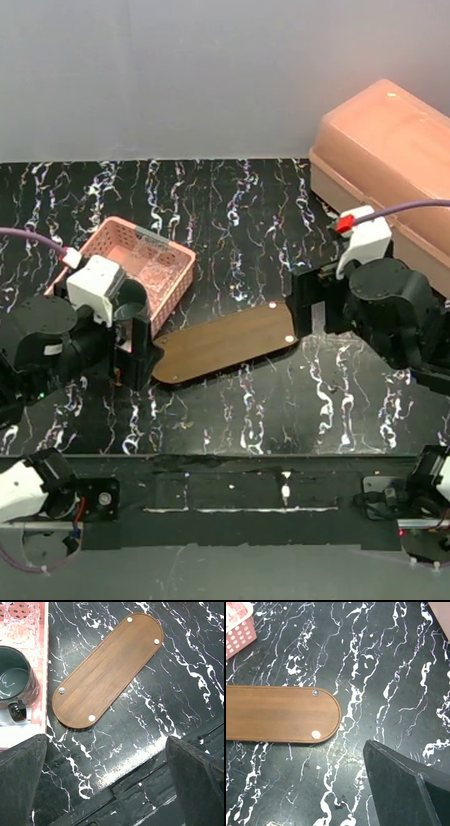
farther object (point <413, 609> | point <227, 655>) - Point <413, 609>
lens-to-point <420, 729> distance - 46.8 cm
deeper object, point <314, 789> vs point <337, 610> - Point <337, 610>
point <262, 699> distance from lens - 42.6 cm
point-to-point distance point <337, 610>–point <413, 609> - 15.5 cm
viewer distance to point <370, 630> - 51.5 cm
